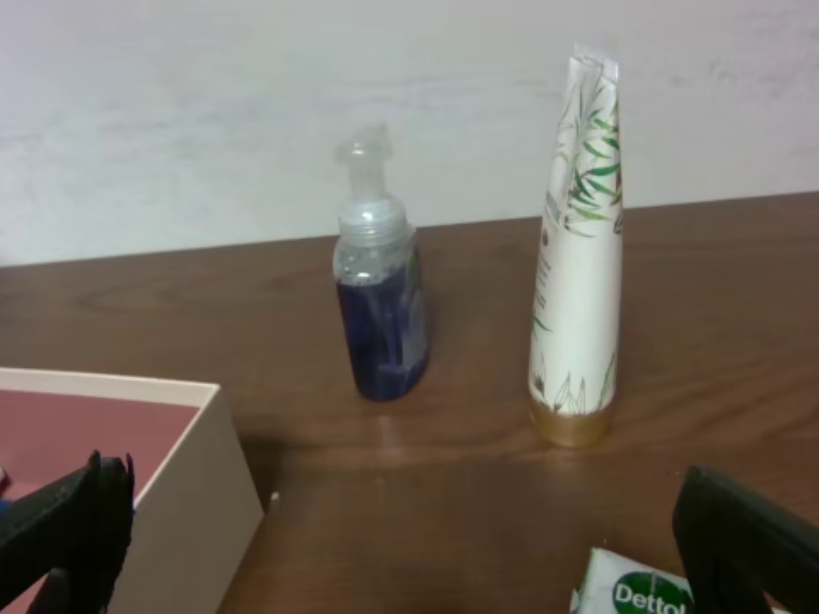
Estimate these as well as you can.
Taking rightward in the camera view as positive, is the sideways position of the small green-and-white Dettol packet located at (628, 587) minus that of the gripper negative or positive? positive
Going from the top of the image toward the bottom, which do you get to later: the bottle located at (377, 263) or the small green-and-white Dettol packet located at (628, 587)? the small green-and-white Dettol packet
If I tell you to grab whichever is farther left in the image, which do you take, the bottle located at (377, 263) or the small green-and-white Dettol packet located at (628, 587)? the bottle
